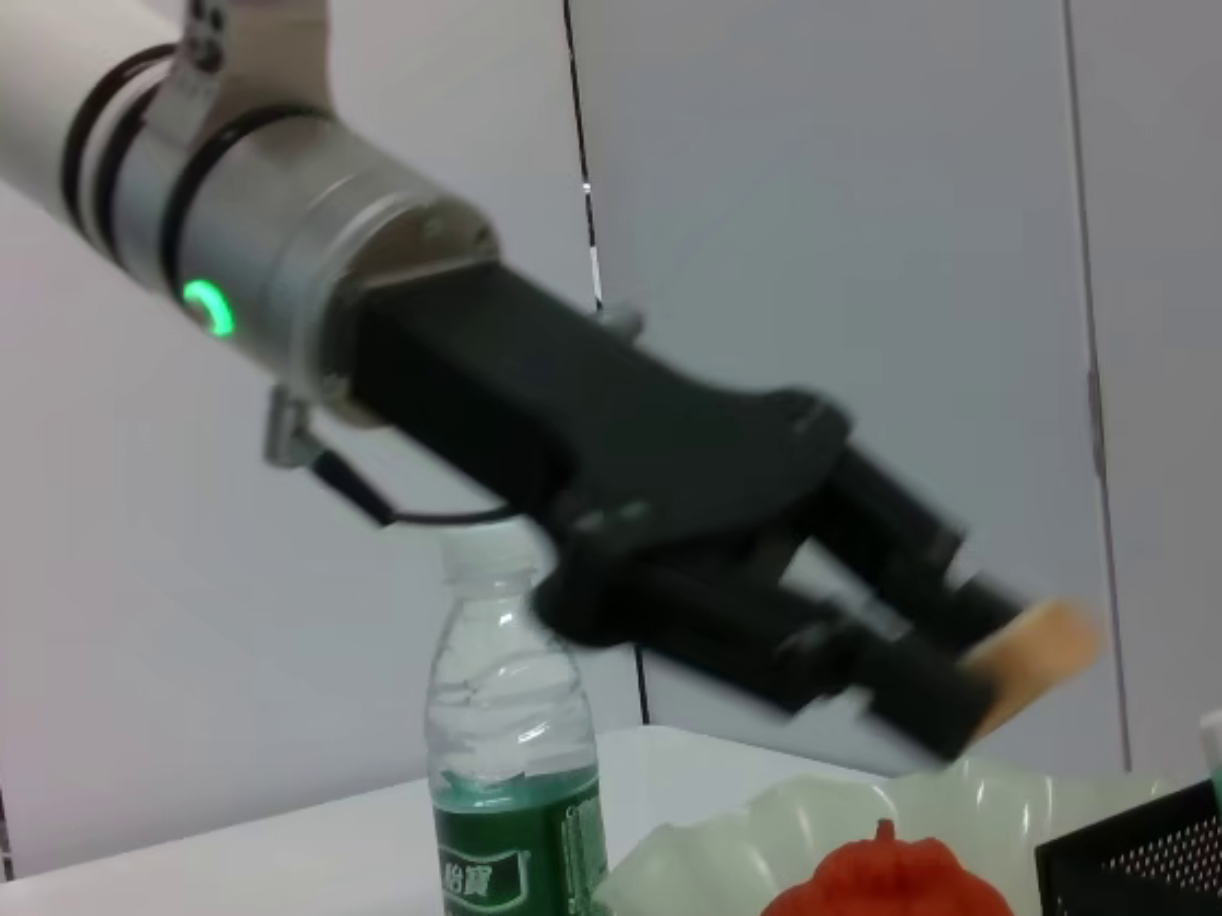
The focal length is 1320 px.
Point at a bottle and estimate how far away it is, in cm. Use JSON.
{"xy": [510, 733], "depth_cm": 45.7}
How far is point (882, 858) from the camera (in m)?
0.405
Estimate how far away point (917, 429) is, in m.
0.699
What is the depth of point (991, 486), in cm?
66.3
